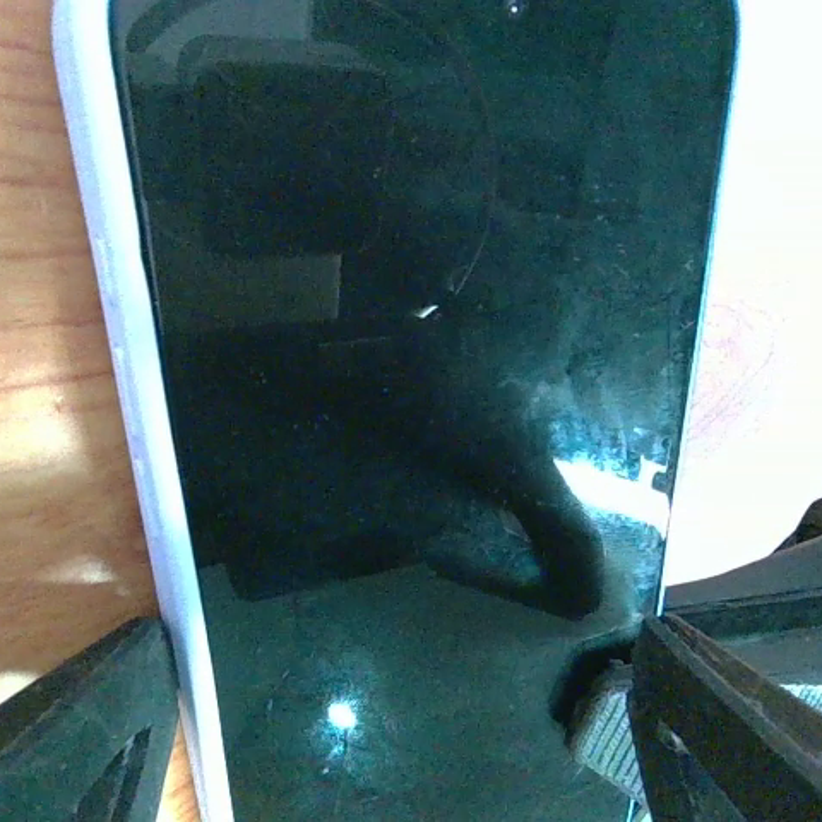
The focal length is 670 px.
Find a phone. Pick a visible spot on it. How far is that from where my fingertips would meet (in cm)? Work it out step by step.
Where the fingertips would meet: at (402, 658), depth: about 9.5 cm
Phone: at (401, 232), depth: about 7.5 cm
Forward = object depth - fingertip depth = 7.5 - 9.5 = -2.0 cm
Right of the fingertips: about 0.0 cm
Down from the fingertips: about -5.5 cm
Distance = sqrt(forward^2 + right^2 + down^2) = sqrt((-2.0)^2 + 0.0^2 + (-5.5)^2) = 5.9 cm
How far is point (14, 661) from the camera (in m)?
0.082
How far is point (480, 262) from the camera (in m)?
0.079
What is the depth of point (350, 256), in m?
0.074
